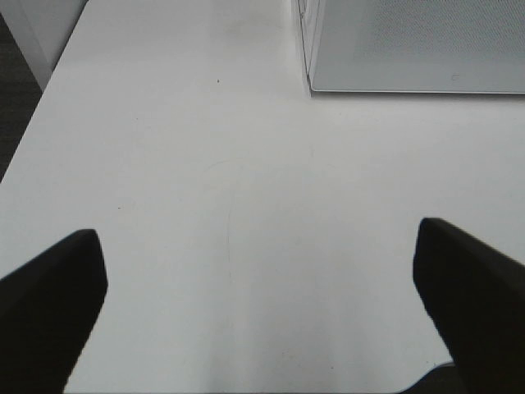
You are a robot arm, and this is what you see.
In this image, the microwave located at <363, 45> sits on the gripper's right.
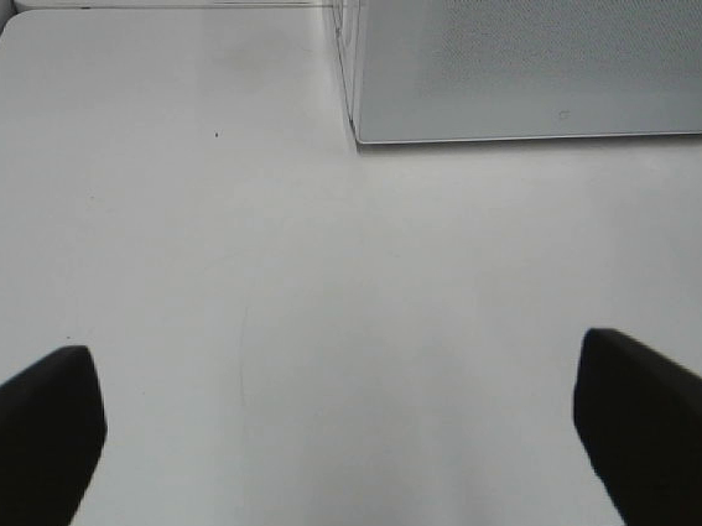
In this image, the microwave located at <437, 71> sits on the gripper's right.
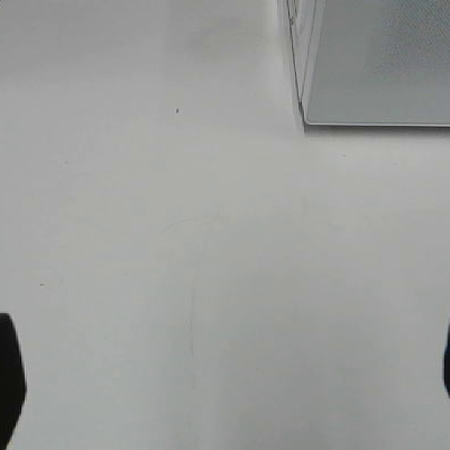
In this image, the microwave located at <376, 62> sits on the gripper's right.
